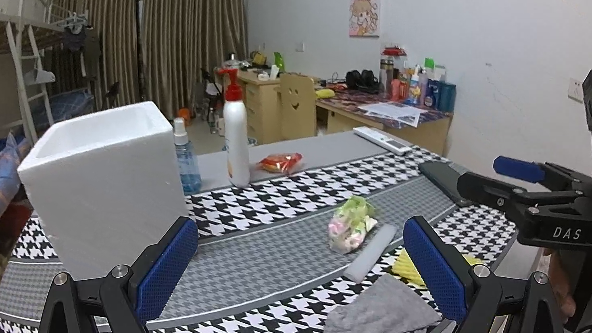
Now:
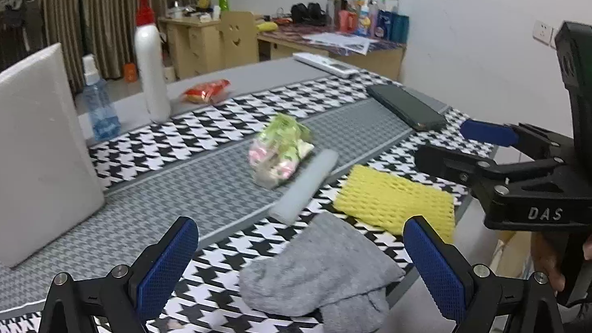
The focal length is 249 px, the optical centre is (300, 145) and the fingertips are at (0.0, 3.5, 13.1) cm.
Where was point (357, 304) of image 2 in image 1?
out of view
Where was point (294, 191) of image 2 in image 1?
[362, 257]
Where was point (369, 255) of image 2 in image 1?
[417, 305]
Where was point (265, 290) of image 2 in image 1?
[346, 325]
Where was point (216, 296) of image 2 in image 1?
[301, 332]
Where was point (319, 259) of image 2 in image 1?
[382, 306]
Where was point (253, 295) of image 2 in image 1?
[336, 329]
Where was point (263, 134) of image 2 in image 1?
[340, 211]
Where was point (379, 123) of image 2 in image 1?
[428, 200]
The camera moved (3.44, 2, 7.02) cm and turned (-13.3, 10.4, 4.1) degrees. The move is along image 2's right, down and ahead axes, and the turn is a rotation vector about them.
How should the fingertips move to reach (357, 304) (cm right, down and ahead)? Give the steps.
Match in image 1: out of view, so can't triangulate
Estimated depth ~ 13.0 cm
Right of the camera ~ 3.6 cm
Down from the camera ~ 9.9 cm
From the fingertips = (right, down, depth) - fingertips = (3.6, 9.9, 13.0) - (0.0, 3.5, 13.1) = (3.6, 6.4, -0.1) cm
Is that point where the fingertips would close? no
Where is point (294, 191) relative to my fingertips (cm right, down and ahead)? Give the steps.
Match in image 1: (362, 257)
Lens distortion: too large to triangulate
Estimated depth ~ 22.2 cm
Right of the camera = (x - centre x) * depth / focal length = (294 - 300) * 22.2 / 249 = -0.5 cm
Down from the camera = (y - centre y) * depth / focal length = (191 - 145) * 22.2 / 249 = 4.1 cm
From the fingertips = (right, down, depth) - fingertips = (-0.5, 4.1, 22.2) - (0.0, 3.5, 13.1) = (-0.5, 0.6, 9.1) cm
Is that point where the fingertips would close? no
